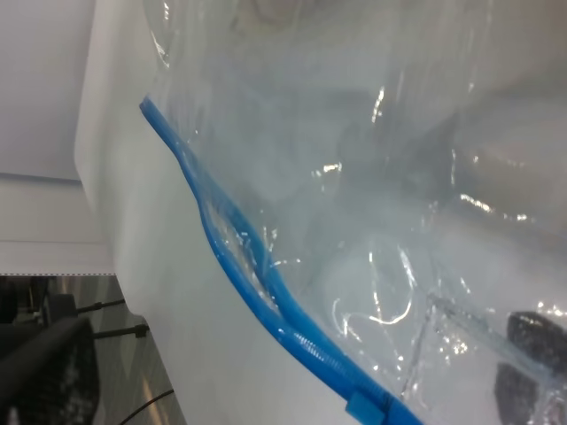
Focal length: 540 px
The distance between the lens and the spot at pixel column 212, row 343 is 0.342 m.
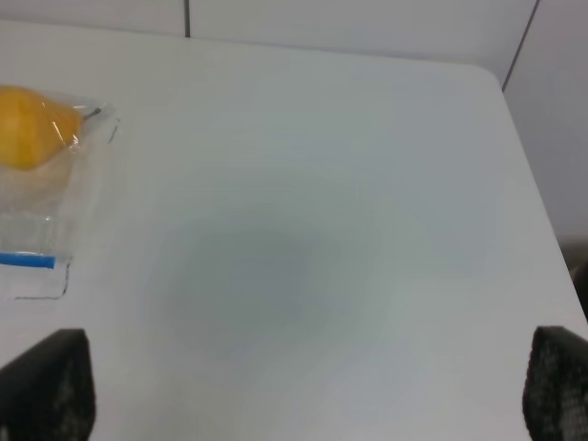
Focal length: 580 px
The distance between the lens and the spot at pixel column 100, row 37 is 0.661 m.
